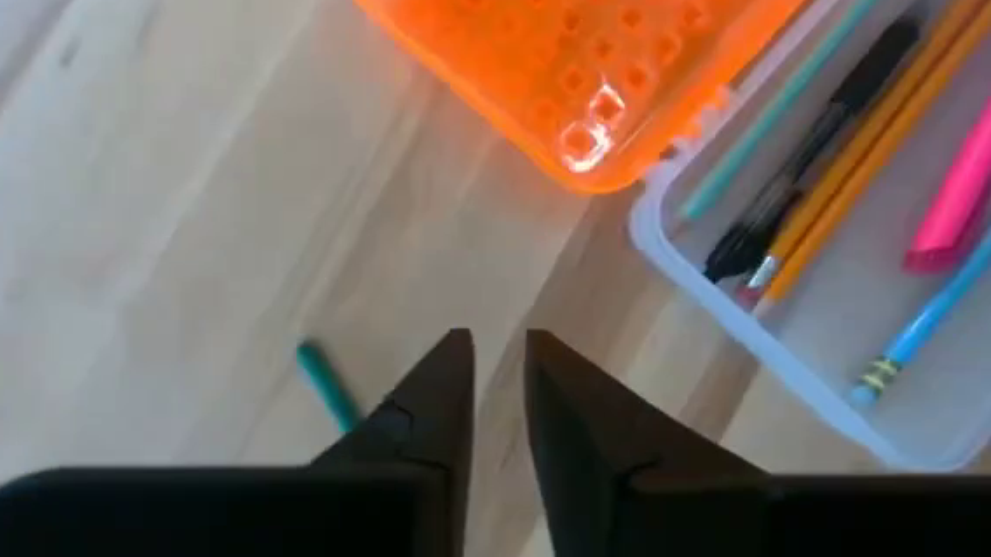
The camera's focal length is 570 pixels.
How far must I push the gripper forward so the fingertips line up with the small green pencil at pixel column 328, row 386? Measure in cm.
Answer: 8.6
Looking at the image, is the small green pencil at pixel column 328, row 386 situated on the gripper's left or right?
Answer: left
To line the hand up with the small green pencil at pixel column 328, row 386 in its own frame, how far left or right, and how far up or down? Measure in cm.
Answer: left 5.7 / down 6.1
